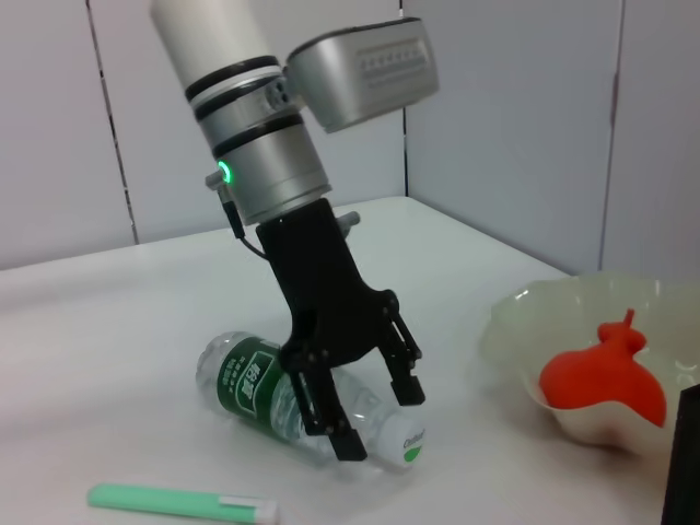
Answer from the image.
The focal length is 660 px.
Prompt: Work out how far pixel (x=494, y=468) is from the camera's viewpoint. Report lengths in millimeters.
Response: 436 millimeters.

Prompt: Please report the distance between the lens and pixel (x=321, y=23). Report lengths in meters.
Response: 0.873 meters.

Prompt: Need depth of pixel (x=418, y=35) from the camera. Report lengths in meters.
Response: 0.339 meters.

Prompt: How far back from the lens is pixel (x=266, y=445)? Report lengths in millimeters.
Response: 471 millimeters.

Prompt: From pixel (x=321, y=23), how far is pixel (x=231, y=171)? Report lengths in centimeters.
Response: 58.1 centimeters.

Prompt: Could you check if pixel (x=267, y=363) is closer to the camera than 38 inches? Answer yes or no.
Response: Yes.

